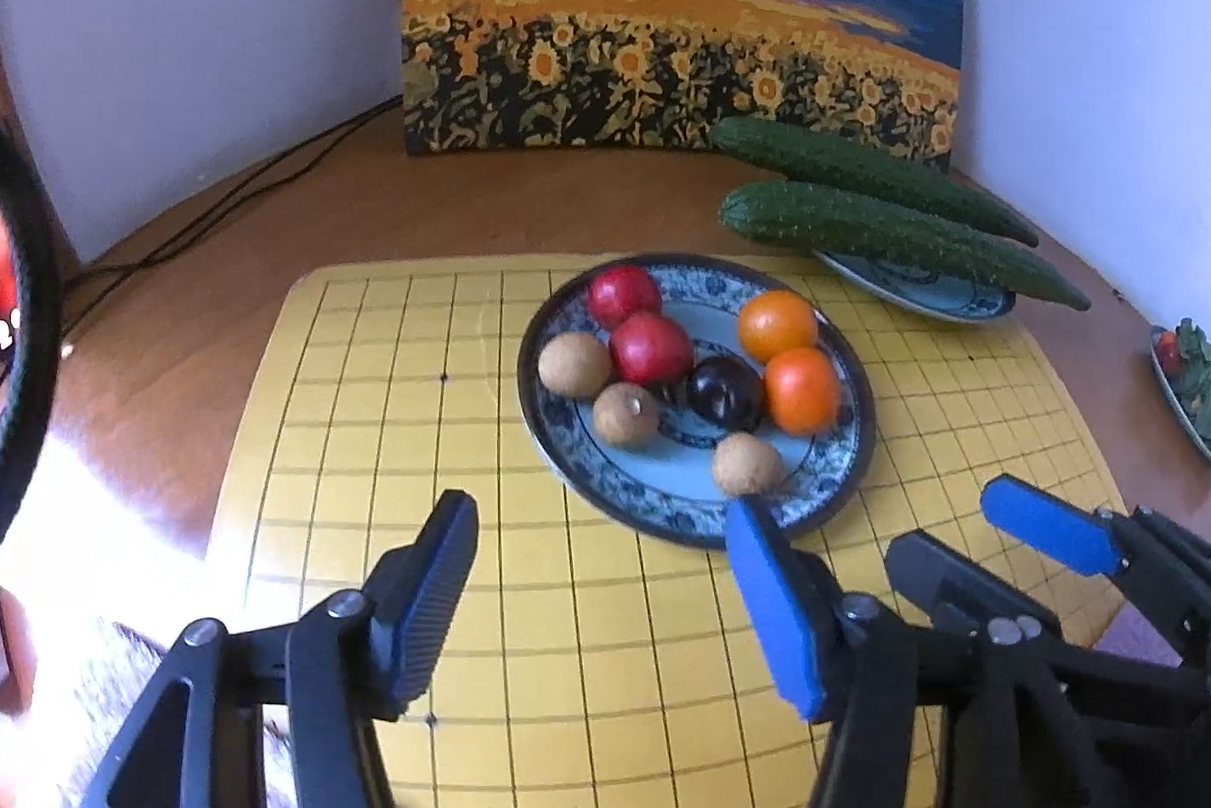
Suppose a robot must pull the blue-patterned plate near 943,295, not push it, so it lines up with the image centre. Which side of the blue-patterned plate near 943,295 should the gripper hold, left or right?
Left.
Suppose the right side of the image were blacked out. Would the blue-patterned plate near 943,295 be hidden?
Yes.
